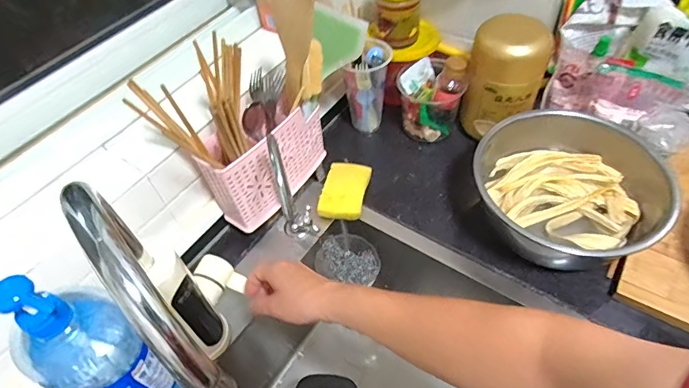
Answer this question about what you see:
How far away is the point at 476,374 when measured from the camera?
34.4 centimetres

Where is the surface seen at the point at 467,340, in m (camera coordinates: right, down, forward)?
(0.096, 0.114, 0.344)

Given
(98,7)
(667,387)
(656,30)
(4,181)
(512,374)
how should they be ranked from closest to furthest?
(667,387)
(512,374)
(4,181)
(656,30)
(98,7)

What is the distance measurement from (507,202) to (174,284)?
0.461 meters

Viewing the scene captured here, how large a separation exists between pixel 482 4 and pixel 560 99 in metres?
0.197

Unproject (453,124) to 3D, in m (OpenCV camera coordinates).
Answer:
(0.185, -0.117, 0.747)

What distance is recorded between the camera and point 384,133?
792mm

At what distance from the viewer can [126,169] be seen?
0.553 m

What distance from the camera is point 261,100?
61.0 centimetres

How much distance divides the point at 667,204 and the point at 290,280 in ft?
1.687

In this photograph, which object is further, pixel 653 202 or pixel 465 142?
pixel 465 142

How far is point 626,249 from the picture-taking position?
498 mm

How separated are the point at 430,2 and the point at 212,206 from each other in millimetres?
504

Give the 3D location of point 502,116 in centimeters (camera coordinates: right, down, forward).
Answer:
(24.3, -11.9, 67.5)

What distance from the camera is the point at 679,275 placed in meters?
0.563

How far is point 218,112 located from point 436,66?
0.399 m

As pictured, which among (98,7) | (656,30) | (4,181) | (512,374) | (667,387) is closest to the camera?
(667,387)

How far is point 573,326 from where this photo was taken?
12.02 inches

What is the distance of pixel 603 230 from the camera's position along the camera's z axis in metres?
0.596

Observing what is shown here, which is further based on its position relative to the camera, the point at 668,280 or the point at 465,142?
the point at 465,142

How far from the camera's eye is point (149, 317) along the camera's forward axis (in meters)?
0.248

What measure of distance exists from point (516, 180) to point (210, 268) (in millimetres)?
447

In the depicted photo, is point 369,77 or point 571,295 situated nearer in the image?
point 571,295
